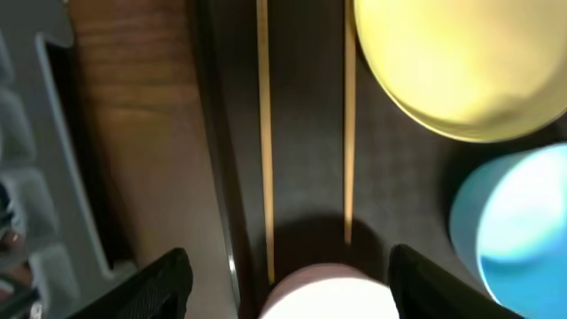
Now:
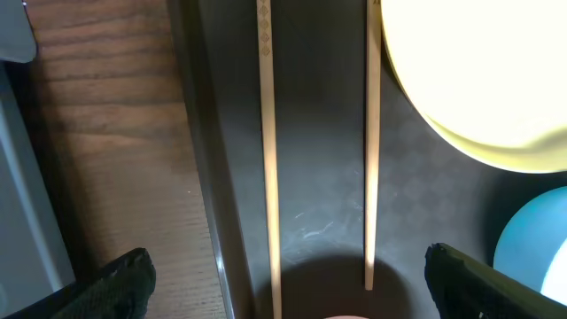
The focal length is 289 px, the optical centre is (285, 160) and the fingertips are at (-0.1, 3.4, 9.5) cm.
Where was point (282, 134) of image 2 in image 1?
[276, 115]
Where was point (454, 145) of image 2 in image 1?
[414, 119]
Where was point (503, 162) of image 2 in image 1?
[454, 134]
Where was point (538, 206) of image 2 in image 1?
[479, 175]
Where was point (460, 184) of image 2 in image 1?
[421, 154]
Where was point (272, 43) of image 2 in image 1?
[268, 35]
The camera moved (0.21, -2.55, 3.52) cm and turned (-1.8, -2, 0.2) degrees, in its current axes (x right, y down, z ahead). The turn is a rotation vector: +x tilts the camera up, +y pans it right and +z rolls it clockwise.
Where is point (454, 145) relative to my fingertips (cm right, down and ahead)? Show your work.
Match in image 1: (414, 119)
Lens distortion: small
With the camera's turn undone = (414, 119) rotated by (1.8, 2, -0.2) degrees = (427, 108)
Parallax in y = 108 − 145 = -37 px
Pixels from centre = 108 − 160 = -52 px
Depth = (focal length × move down − pixels from centre × move ahead) ÷ parallax = (289 × (-2.55) − (-52) × 3.52) ÷ (-37) = (-736.95 − (-183.04)) ÷ (-37) = -553.91 ÷ (-37) = 15.0 cm
Right of the camera = (x − centre x) × depth ÷ focal length = (454 − 285) × 15.0 ÷ 289 = 8.8 cm
Down from the camera = (y − centre y) × depth ÷ focal length = (145 − 160) × 15.0 ÷ 289 = -0.8 cm
Offset = (right, down, depth) − fingertips = (8.8, -0.8, 15.0) − (-0.1, 3.4, 9.5) = (8.9, -4.2, 5.5) cm
If I closed now, would that point be between the fingertips? no
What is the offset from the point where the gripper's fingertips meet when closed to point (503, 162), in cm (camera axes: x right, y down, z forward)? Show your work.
Match in image 1: (454, 134)
Lens distortion: small
With the camera's turn undone = (454, 134) rotated by (1.8, 2, -0.2) degrees = (468, 124)
Parallax in y = 124 − 162 = -38 px
Pixels from centre = 124 − 160 = -36 px
Depth = (focal length × move down − pixels from centre × move ahead) ÷ parallax = (289 × (-2.55) − (-36) × 3.52) ÷ (-38) = (-736.95 − (-126.72)) ÷ (-38) = -610.23 ÷ (-38) = 16.1 cm
Right of the camera ≈ 12.3 cm
Down from the camera ≈ 0.1 cm
Offset = (right, down, depth) − fingertips = (12.3, 0.1, 16.1) − (-0.1, 3.4, 9.5) = (12.4, -3.3, 6.6) cm
If I closed now, would that point be between the fingertips? no
